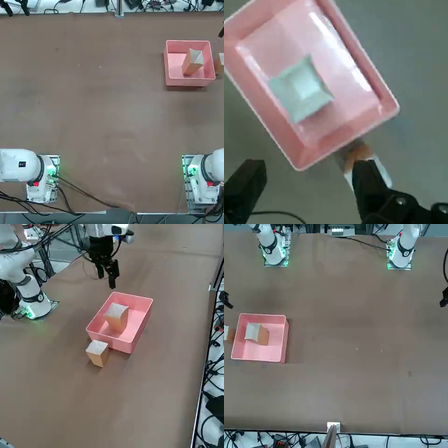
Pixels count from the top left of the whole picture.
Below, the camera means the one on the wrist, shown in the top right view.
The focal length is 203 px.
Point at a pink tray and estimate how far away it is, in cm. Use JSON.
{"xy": [332, 141], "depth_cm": 43.4}
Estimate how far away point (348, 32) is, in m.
0.372
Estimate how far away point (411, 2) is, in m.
0.440
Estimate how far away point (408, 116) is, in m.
0.475
